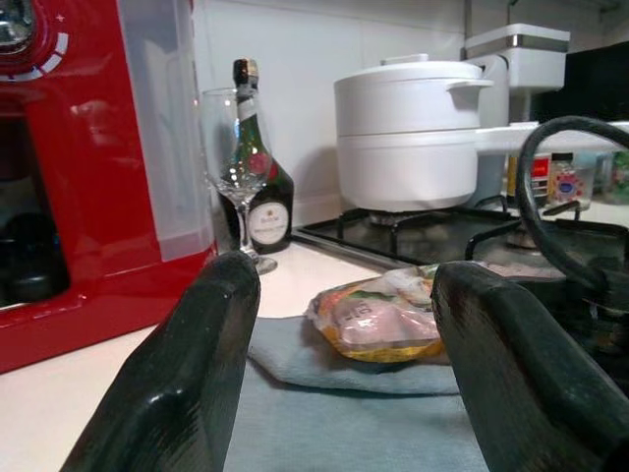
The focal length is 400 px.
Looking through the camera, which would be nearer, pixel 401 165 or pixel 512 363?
pixel 512 363

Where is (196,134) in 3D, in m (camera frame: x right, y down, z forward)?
(-0.110, -0.094, 0.363)

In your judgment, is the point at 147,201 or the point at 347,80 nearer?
the point at 147,201

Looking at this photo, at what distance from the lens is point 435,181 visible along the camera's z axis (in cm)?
48.1

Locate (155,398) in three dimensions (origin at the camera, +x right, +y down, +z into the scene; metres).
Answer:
(-0.023, 0.023, 0.057)

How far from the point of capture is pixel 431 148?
18.54 inches

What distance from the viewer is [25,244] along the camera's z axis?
385 mm

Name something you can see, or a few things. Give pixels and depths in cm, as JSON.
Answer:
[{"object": "packet", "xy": [378, 316], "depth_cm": 22.7}]

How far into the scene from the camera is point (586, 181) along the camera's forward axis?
634 millimetres

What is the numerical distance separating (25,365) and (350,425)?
247mm

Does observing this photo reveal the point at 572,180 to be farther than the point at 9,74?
Yes

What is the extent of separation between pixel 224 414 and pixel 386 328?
15.6 centimetres

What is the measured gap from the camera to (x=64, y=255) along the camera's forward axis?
0.298m

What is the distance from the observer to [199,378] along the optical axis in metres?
0.060

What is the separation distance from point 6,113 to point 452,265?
315 mm

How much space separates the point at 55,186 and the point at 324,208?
449 millimetres

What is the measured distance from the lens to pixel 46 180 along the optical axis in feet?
0.925

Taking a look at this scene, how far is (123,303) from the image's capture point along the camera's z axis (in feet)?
1.045
